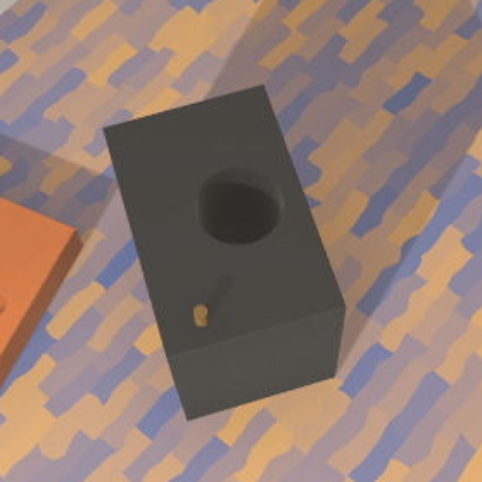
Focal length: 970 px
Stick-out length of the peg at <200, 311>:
0.3 inches
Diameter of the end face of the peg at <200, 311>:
0.2 inches
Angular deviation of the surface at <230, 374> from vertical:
0 deg
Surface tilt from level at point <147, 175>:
0 deg
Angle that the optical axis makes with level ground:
64 deg
